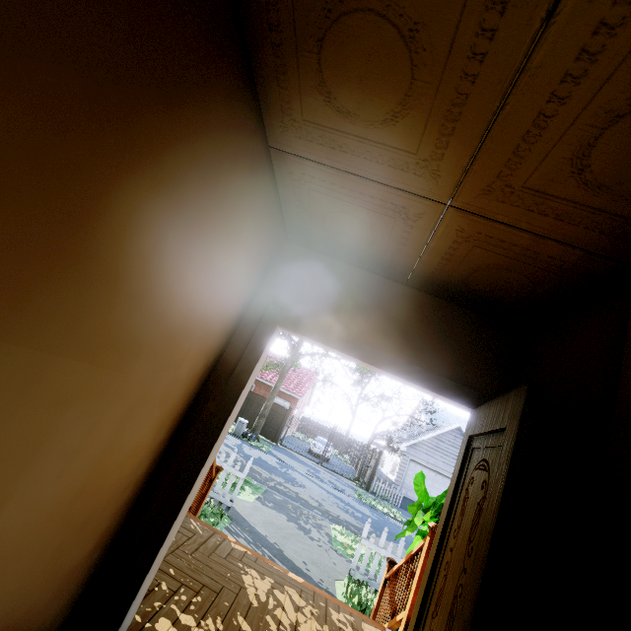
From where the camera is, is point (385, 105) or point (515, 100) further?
point (385, 105)

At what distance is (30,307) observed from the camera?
880 mm

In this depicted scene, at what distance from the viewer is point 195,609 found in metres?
2.41

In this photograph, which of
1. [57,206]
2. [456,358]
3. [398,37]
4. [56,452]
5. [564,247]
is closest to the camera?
[57,206]

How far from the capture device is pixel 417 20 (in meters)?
0.96

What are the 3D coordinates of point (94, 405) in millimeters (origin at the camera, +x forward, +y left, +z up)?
(1262, 885, -361)

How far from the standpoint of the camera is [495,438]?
1.49 meters

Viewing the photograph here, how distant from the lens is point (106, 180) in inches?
37.2

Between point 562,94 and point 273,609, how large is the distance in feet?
13.1

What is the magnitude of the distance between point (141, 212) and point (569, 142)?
1.50 m

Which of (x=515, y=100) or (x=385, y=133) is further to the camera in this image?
(x=385, y=133)

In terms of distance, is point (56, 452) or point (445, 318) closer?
point (56, 452)

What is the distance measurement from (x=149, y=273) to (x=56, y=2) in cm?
78

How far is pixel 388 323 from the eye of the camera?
2293mm

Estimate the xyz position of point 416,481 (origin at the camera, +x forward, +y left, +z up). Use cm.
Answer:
(479, -154, -252)

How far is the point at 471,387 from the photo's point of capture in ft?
6.96

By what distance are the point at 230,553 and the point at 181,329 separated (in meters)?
3.08

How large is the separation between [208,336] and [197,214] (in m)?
0.81

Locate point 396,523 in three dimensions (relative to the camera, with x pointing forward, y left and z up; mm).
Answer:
(15484, -3992, -10186)

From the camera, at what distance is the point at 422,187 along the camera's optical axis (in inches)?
59.9

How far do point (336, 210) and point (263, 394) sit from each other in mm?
27707

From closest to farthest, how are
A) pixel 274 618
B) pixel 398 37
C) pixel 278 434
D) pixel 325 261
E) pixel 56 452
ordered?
pixel 398 37 → pixel 56 452 → pixel 325 261 → pixel 274 618 → pixel 278 434

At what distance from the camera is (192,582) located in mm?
2691
